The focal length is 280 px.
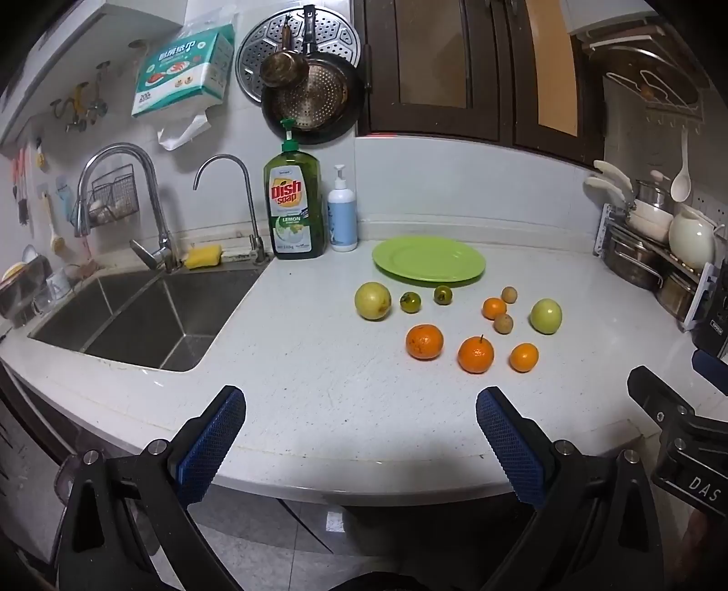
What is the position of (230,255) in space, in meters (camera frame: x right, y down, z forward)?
(-0.324, -0.135, 0.637)

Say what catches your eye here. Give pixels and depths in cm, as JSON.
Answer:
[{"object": "steel double sink", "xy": [137, 314], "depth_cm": 50.9}, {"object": "short stem", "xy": [481, 340], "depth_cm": 28.0}, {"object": "round lime-green plate", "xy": [429, 259], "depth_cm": 53.9}, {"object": "small orange tangerine", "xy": [495, 308], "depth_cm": 35.8}, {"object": "white speckled stone bench", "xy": [319, 364], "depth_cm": 31.1}, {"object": "green dish-soap bottle", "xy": [296, 214], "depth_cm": 51.5}]

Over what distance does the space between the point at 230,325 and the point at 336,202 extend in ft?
1.05

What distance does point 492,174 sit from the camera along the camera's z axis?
561mm

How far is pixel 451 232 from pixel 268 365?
0.53 metres

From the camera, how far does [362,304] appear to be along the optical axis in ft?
1.19

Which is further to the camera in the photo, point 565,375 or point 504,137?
point 504,137

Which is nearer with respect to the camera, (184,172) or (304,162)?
(304,162)

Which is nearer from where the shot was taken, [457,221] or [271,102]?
[271,102]

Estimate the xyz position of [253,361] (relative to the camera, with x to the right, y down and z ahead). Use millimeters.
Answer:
(-129, 63, 314)

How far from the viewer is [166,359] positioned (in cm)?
60.1

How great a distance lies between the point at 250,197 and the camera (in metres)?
0.53

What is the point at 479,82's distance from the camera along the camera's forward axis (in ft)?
1.59

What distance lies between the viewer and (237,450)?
0.21 metres

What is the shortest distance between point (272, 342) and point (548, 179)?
737 mm

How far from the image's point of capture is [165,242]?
580 millimetres

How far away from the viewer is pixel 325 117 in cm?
48.0

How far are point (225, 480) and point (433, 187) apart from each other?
66.0 centimetres
